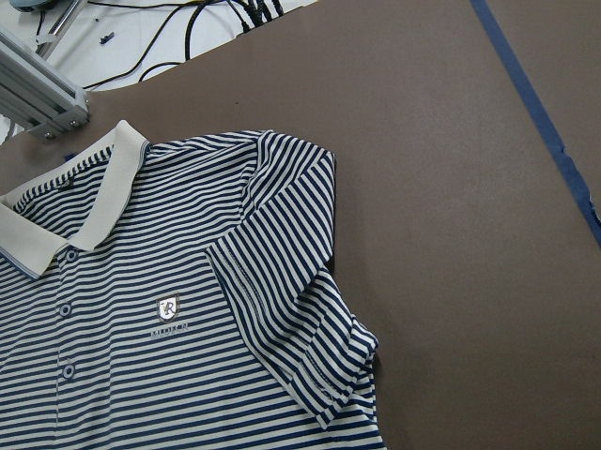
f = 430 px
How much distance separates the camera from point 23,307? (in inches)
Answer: 15.3 in
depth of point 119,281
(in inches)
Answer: 14.1 in
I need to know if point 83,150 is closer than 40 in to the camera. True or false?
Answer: true
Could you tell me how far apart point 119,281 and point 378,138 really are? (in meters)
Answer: 0.240 m
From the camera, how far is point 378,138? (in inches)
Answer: 13.1 in
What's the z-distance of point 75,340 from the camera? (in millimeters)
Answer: 348 mm
